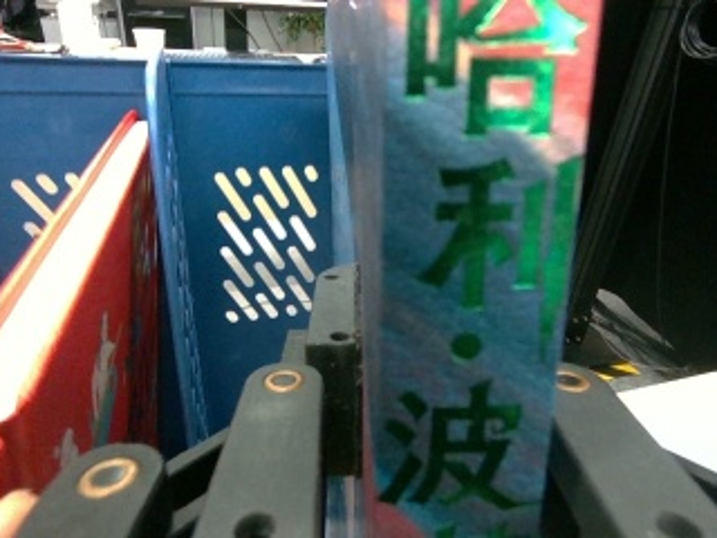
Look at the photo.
Comparing point (x=77, y=427) and point (x=245, y=182), the more distant object is point (x=245, y=182).
Comparing point (x=561, y=247) with point (x=671, y=319), the object at greater depth is point (x=671, y=319).
The camera depth at point (x=292, y=209) is 24.3 cm.
Comparing point (x=624, y=155) and point (x=523, y=350), the smaller distance from the camera belongs to point (x=523, y=350).
Measured point to point, point (x=523, y=350) and point (x=671, y=319) are 153.9 cm apart.
